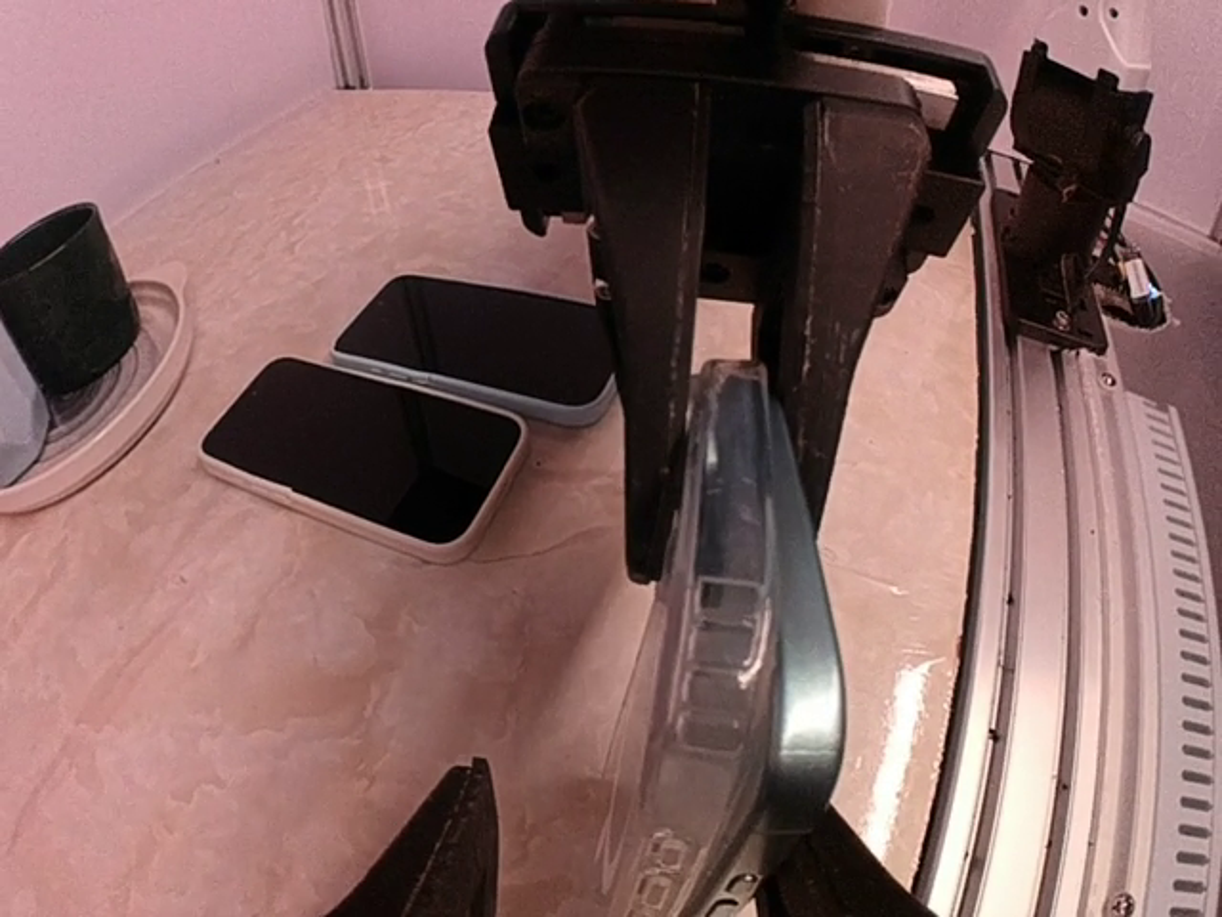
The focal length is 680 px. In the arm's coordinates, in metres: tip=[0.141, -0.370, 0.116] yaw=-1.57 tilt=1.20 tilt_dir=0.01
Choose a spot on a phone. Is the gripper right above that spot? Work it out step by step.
Phone: pixel (396, 463)
Going straight down, the gripper lands at: (621, 793)
Offset right in the image ≈ -0.092 m
Offset up in the image ≈ 0.156 m
Image right, in the arm's axes = (cos(yaw), sin(yaw)) = (cos(-1.57), sin(-1.57)) = (0.001, -1.000)
Image up, in the arm's axes = (-sin(yaw), cos(yaw)) = (1.000, 0.001)
Move = offset right × image right + offset up × image up = -0.092 × (0.001, -1.000) + 0.156 × (1.000, 0.001) = (0.156, 0.092) m
Goal = tip + move = (0.141, -0.370) + (0.156, 0.092) = (0.297, -0.278) m
Distance to move = √(0.156² + 0.092²) = 0.181 m
Lined up (within 0.02 m)? 0.181 ≥ 0.02, so no
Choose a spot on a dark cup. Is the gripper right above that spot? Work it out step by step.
Dark cup: pixel (69, 316)
Going straight down, the gripper lands at: (621, 793)
Offset right in the image ≈ -0.302 m
Offset up in the image ≈ 0.227 m
Image right, in the arm's axes = (cos(yaw), sin(yaw)) = (cos(-1.57), sin(-1.57)) = (0.001, -1.000)
Image up, in the arm's axes = (-sin(yaw), cos(yaw)) = (1.000, 0.001)
Move = offset right × image right + offset up × image up = -0.302 × (0.001, -1.000) + 0.227 × (1.000, 0.001) = (0.227, 0.302) m
Goal = tip + move = (0.141, -0.370) + (0.227, 0.302) = (0.368, -0.068) m
Distance to move = √(0.227² + 0.302²) = 0.378 m
Lined up (within 0.02 m)? 0.378 ≥ 0.02, so no
